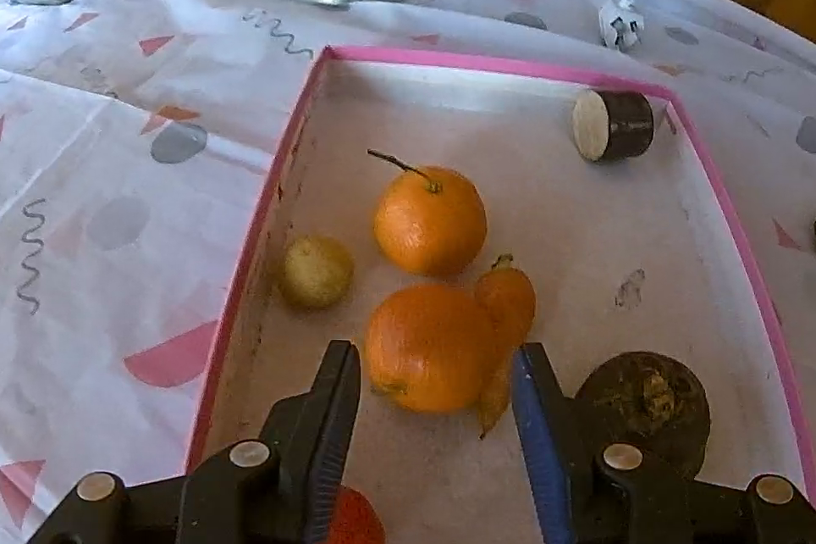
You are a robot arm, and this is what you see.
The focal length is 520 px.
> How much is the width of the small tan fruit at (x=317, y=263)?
2.4 cm
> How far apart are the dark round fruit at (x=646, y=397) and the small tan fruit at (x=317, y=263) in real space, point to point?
11.1 cm
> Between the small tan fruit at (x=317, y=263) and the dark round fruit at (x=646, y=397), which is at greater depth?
the small tan fruit
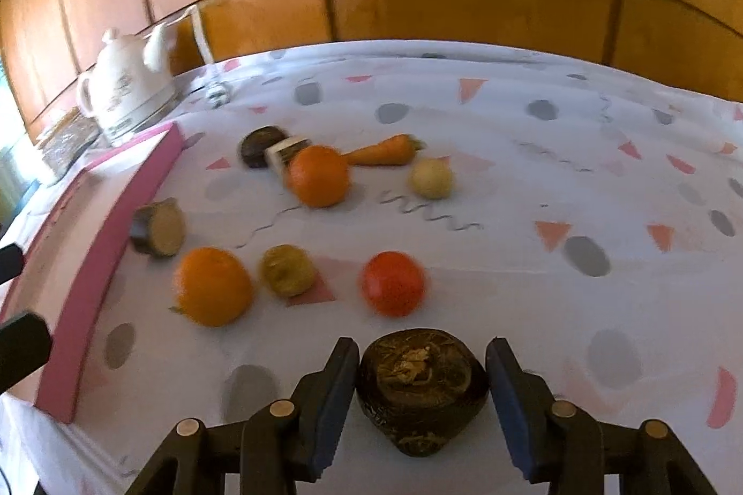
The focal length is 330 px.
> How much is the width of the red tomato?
2.8 cm
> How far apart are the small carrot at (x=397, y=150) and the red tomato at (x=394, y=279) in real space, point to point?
11.4 cm
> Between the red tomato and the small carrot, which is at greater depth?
the small carrot
